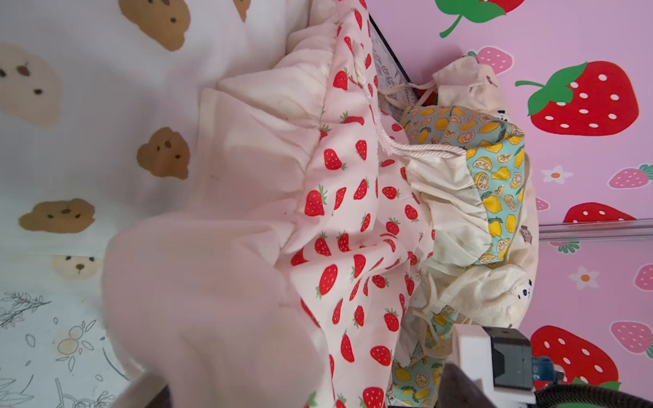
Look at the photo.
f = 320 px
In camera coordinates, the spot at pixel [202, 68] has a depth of 217 millimeters.
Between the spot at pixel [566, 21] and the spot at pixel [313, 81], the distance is 519 millimeters.
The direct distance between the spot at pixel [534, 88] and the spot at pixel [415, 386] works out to 563 millimeters.
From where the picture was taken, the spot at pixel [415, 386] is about 459 millimeters away.
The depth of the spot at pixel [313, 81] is 255 millimeters.
